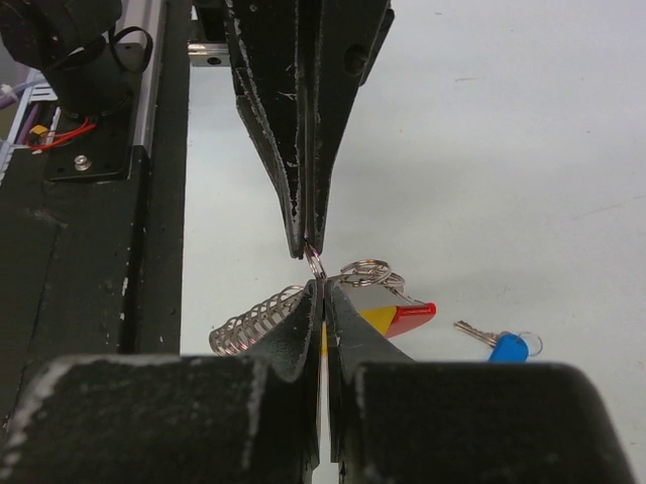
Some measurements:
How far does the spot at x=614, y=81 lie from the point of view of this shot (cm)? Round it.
46 cm
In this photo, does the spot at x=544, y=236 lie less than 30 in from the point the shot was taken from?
yes
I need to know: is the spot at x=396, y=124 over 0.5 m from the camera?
no
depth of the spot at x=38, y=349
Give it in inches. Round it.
11 in
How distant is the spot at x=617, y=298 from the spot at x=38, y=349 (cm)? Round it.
44 cm
